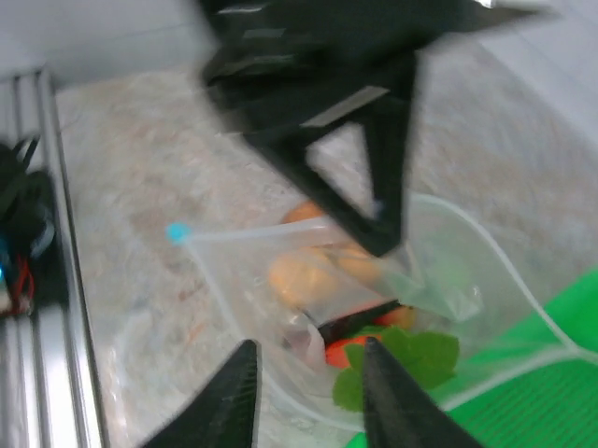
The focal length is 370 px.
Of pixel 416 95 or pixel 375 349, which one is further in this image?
pixel 416 95

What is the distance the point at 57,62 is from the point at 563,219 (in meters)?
0.780

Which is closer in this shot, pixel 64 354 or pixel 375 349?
pixel 375 349

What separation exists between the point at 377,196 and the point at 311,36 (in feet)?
0.267

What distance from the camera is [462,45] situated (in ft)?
2.185

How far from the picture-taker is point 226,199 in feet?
1.522

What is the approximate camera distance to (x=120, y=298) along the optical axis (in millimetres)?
390

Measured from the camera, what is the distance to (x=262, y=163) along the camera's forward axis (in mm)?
496

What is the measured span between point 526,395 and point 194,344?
0.333 meters

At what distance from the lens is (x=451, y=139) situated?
0.538 meters

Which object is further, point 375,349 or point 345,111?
point 345,111

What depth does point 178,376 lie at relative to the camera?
35.3cm

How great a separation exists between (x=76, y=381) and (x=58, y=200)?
22.5cm

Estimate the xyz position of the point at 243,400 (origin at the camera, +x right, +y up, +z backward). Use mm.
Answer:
(-13, -39, -80)

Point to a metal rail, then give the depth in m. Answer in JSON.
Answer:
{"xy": [64, 205], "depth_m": 0.445}

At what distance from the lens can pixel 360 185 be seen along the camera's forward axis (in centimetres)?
48.5

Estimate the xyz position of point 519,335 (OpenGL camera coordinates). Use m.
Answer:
(0.193, -0.099, -0.321)

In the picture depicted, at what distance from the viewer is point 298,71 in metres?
0.109
